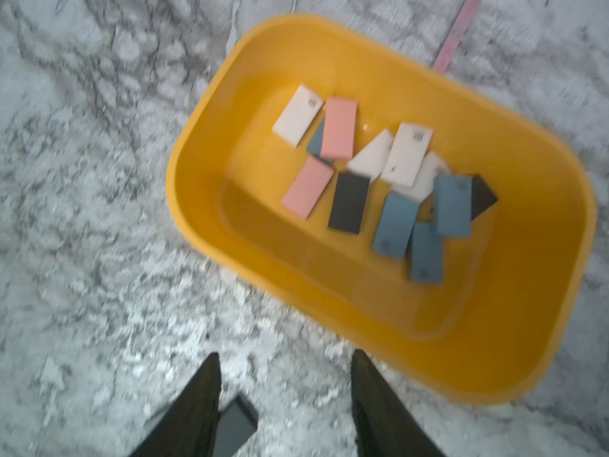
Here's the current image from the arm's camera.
Q: To push the shallow yellow plastic storage box located at (x=469, y=334) out of the shot without it ever being centred, should the camera turn left or right?
Options: left | right
A: left
Q: If you push the shallow yellow plastic storage box located at (x=469, y=334) toward the centre of the photo, on which side of it are you, right or left?
Options: left | right
A: right
Q: A stop to keep the blue-grey eraser located at (x=399, y=214) from being shoved away by the gripper should go on which side of the blue-grey eraser located at (x=399, y=214), left or right, in the camera's view?
Options: left | right
A: right
Q: In this frame rotated by 180 degrees, is the blue-grey eraser located at (x=399, y=214) to the left or right of the white eraser located at (x=292, y=124)?
Options: left | right
A: left
